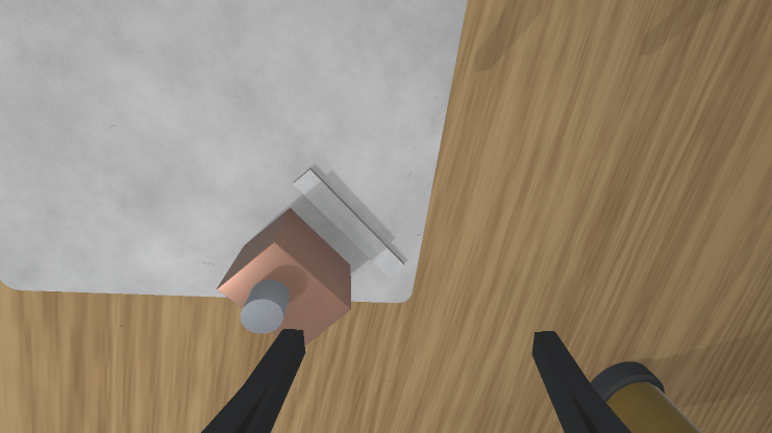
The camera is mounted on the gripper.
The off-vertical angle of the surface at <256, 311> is 90°.
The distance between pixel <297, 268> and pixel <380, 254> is 80 millimeters.
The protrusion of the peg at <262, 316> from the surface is 20 millimeters.
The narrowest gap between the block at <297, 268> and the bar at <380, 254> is 16 millimeters.
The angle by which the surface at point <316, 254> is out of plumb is 0°.
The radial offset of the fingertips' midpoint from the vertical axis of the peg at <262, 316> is 86 millimeters.
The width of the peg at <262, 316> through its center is 23 millimeters.
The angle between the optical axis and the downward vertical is 22°.
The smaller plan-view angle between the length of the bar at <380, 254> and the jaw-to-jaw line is 51°.
